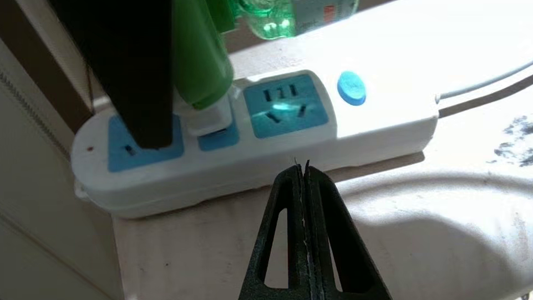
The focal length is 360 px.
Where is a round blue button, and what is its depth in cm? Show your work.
Pixel: (351, 88)
Opposite edges: (337, 88), (365, 88)
Size in pixels = 365 - 337 = 28 px
Real size ≈ 1.5 cm
Depth = focal length × real size / size in pixels = 360 × 1.5 / 28 = 19.3 cm
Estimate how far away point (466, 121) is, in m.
0.249
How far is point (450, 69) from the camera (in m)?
0.281
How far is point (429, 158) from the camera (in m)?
0.236
